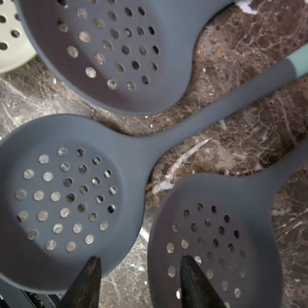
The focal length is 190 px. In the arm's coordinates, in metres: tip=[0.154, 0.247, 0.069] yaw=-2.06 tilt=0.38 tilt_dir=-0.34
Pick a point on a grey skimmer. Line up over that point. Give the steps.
Grey skimmer: at (52, 199)
Where the gripper would land: (142, 228)
Gap right in the picture ~ -0.061 m
Gap up in the picture ~ 0.021 m
Picture right, in the arm's axes = (cos(yaw), sin(yaw)) = (cos(-2.06), sin(-2.06)) = (-0.470, -0.883)
Picture up, in the arm's axes = (-sin(yaw), cos(yaw)) = (0.883, -0.470)
Move = gap right * picture right + gap up * picture up = -0.061 * (-0.470, -0.883) + 0.021 * (0.883, -0.470) = (0.047, 0.044) m
Target = tip + move = (0.154, 0.247) + (0.047, 0.044) = (0.201, 0.291) m
Length of the move = sqrt(0.047**2 + 0.044**2) = 0.064 m
Lined up already (within 0.02 m)? 0.064 >= 0.02, so no
